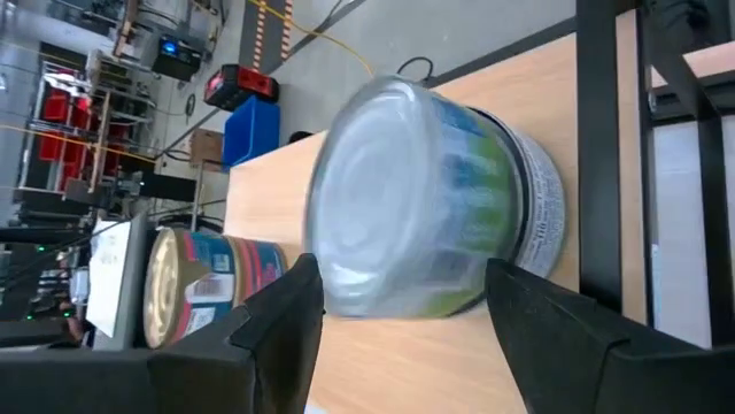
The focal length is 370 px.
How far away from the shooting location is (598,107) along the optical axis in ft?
0.368

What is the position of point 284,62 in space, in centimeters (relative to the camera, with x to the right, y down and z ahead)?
(-61.5, -102.1, 260.8)

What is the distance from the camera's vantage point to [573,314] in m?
0.070

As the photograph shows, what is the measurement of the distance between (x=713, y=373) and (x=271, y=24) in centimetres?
327.4

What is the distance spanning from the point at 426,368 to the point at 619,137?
0.129 meters

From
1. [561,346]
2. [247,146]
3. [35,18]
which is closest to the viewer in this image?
[561,346]

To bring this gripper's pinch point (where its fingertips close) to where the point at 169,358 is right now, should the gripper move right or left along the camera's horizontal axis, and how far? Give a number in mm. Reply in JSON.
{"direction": "left", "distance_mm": 31}

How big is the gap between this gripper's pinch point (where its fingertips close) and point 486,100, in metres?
0.108

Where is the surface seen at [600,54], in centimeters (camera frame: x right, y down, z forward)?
(7.1, -4.7, 11.4)

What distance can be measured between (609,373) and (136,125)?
532.5 centimetres

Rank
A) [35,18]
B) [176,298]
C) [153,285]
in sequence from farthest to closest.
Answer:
1. [35,18]
2. [153,285]
3. [176,298]

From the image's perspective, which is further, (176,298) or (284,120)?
(284,120)

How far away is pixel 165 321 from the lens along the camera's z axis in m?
0.245

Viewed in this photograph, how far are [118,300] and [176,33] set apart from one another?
13.355 feet

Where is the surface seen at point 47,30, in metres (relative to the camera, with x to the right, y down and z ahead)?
(-3.531, -1.926, 4.007)

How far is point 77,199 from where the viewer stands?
12.296ft

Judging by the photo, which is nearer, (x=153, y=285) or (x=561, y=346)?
(x=561, y=346)

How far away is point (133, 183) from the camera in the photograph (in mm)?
3470

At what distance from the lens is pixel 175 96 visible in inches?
172.34

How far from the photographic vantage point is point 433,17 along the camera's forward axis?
1.555 metres

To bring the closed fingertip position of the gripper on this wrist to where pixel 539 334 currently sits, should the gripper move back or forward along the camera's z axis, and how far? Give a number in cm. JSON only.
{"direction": "back", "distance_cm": 3.1}

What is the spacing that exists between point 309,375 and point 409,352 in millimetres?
111

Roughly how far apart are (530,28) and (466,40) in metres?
0.257

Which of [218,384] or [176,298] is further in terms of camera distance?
[176,298]

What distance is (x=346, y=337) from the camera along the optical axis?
0.227 metres

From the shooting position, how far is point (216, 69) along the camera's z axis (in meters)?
3.699

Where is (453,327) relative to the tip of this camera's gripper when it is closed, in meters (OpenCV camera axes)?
(0.027, 0.036, 0.060)
